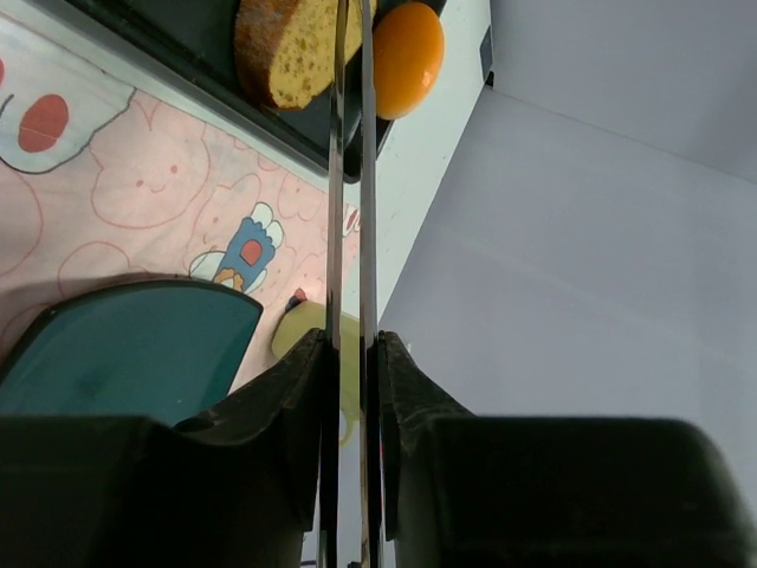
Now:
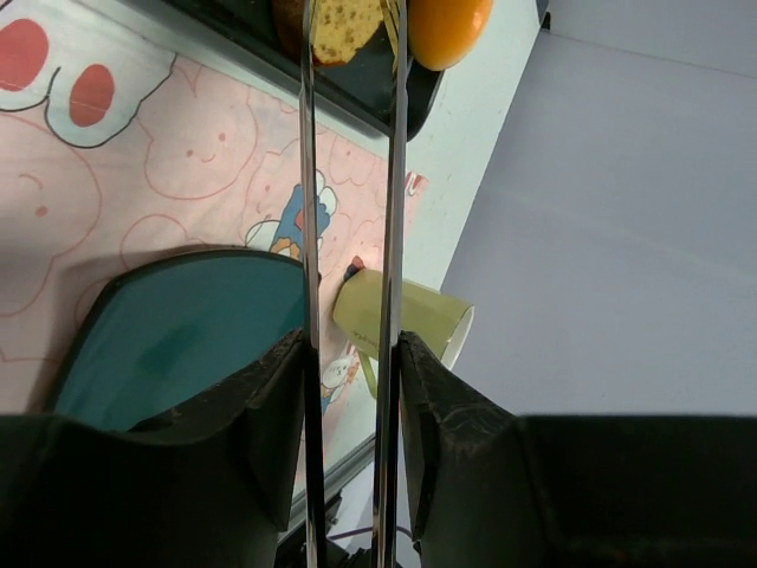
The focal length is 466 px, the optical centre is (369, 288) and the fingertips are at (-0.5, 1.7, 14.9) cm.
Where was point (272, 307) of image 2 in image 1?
[211, 337]
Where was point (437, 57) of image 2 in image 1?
[388, 108]
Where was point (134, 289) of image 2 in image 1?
[71, 316]
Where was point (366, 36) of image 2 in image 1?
[322, 85]
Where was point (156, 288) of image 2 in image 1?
[94, 316]
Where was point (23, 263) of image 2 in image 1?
out of view
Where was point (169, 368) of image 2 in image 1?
[102, 396]
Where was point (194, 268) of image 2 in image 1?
[136, 296]
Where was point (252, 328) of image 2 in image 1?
[190, 358]
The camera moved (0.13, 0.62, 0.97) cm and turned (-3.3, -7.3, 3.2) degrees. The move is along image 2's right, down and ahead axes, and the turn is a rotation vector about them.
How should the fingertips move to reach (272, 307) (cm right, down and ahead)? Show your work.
In image 1: (211, 337)
Lens distortion: small
Without the rotation = (211, 337) rotated by (3.3, 7.3, -3.2) degrees = (277, 316)
Parallax in y = 316 - 307 = 9 px, too small to triangulate
Estimated depth: about 29.6 cm
Right of the camera = (x - centre x) * depth / focal length = (272 - 369) * 29.6 / 466 = -6.2 cm
Down from the camera = (y - centre y) * depth / focal length = (307 - 288) * 29.6 / 466 = 1.2 cm
From the fingertips = (right, down, depth) - fingertips = (-6.2, 1.2, 29.6) - (-0.5, 1.7, 14.9) = (-5.7, -0.5, 14.7) cm
Between the fingers? no
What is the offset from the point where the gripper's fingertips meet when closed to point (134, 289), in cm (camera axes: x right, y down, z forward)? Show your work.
In image 1: (71, 316)
Lens distortion: small, but there's too little parallax to triangulate reliably
Estimated depth: about 19.3 cm
Right of the camera = (x - centre x) * depth / focal length = (134 - 369) * 19.3 / 466 = -9.7 cm
Down from the camera = (y - centre y) * depth / focal length = (289 - 288) * 19.3 / 466 = 0.0 cm
From the fingertips = (right, down, depth) - fingertips = (-9.7, 0.0, 19.3) - (-0.5, 1.7, 14.9) = (-9.2, -1.7, 4.4) cm
Between the fingers? no
